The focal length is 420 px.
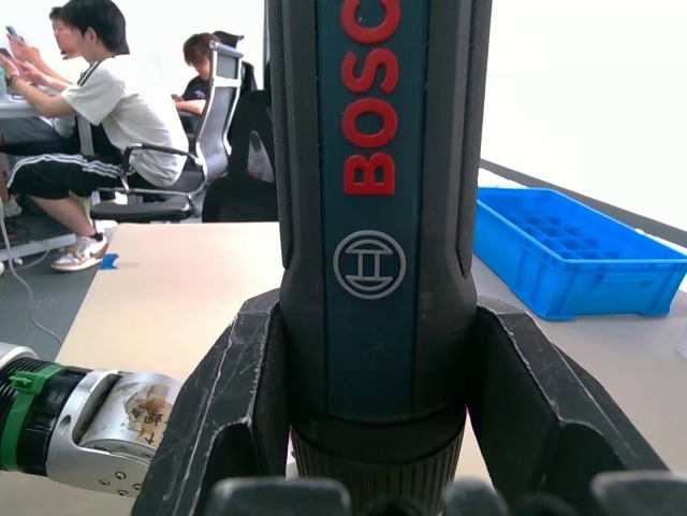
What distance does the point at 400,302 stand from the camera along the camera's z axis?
68 millimetres

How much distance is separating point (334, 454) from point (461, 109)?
64mm

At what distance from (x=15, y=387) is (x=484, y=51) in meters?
0.247

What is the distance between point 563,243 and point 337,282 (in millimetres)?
687

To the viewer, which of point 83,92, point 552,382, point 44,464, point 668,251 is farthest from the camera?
point 83,92

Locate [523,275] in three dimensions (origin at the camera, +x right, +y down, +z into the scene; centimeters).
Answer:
(23.4, 3.1, 54.9)

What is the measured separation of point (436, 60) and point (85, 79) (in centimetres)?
209.6

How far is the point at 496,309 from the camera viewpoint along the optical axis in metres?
0.076

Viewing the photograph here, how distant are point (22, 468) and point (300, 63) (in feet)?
0.794

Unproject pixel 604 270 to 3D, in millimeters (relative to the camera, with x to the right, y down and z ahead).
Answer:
(311, 22, 498)

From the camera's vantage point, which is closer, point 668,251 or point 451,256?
point 451,256

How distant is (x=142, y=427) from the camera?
205 millimetres

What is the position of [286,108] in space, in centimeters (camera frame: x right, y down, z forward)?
(-0.9, -2.2, 6.4)

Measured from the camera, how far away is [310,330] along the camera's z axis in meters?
0.072

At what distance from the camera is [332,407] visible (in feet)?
0.248

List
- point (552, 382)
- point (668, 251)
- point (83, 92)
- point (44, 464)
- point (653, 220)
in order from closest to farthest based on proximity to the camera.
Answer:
point (552, 382)
point (44, 464)
point (668, 251)
point (653, 220)
point (83, 92)

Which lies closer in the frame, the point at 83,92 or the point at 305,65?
the point at 305,65

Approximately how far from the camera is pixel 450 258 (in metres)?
0.067

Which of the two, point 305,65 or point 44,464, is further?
point 44,464

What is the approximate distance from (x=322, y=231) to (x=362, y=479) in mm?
48

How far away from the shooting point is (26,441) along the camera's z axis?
19.7 cm

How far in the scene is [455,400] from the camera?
7.9 cm

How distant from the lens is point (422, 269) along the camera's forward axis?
6.6 centimetres
